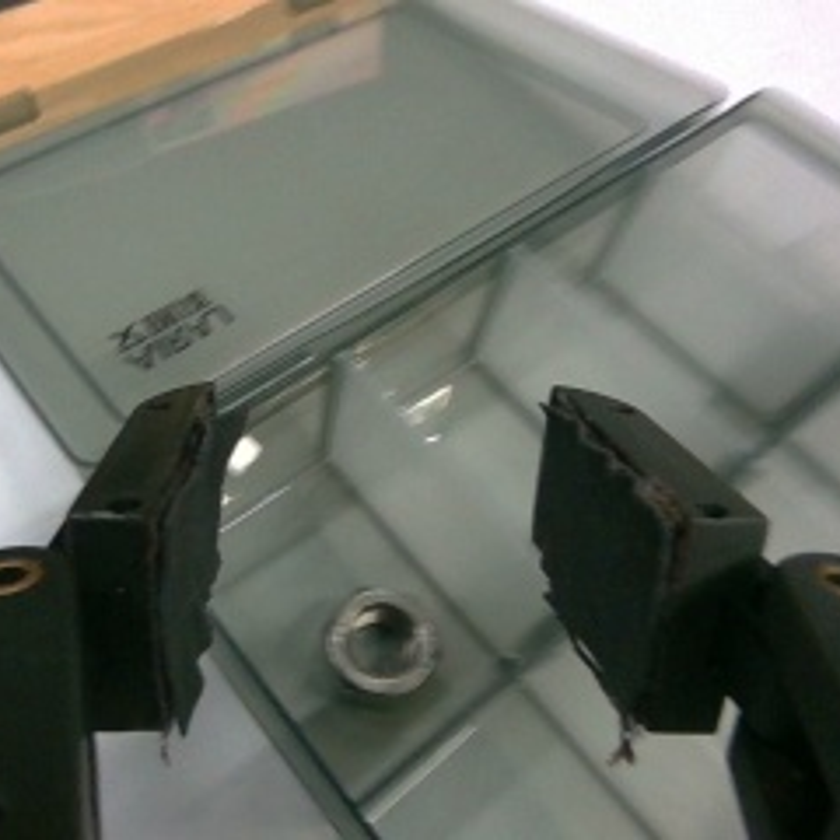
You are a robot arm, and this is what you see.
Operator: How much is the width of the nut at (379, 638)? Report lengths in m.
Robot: around 0.022 m
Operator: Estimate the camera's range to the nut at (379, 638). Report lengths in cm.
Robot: around 15.7 cm
